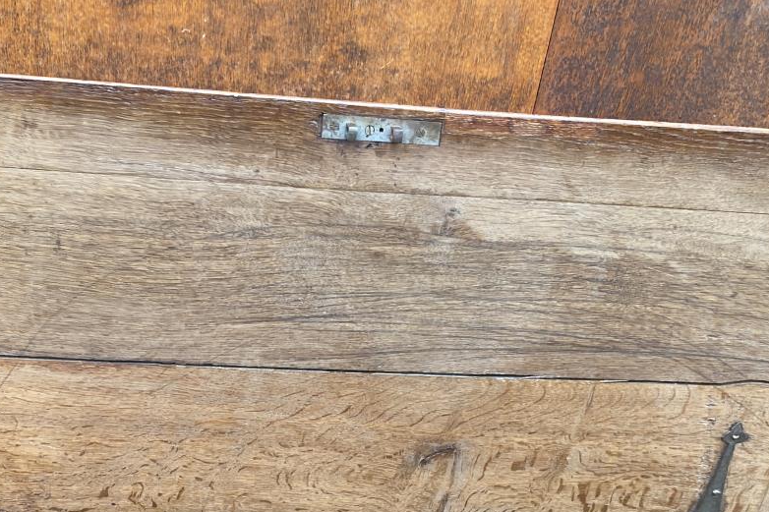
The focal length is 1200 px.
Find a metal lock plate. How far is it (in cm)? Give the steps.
Pixel: (382, 130)
Opposite edges: (322, 127), (440, 133)
Span in the image = sqrt((440 - 322)^2 + (133 - 127)^2) = 118 px
Physical span: about 10.6 cm
Depth = focal length * physical span / span in the image = 1200 * 10.6 / 118 = 107.8 cm
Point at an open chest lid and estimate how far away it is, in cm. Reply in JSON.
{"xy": [308, 312], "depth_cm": 116.3}
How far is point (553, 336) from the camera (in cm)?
119.1
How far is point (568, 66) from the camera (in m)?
1.241
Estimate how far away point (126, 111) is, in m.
1.045
